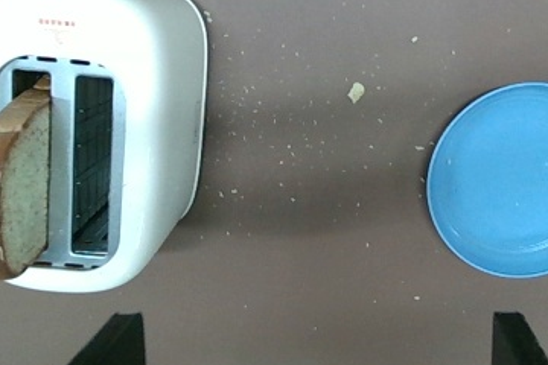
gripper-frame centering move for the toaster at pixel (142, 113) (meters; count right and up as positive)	(-0.14, 0.03)
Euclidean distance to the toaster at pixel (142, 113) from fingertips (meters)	0.28
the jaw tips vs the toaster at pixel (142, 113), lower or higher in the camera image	lower
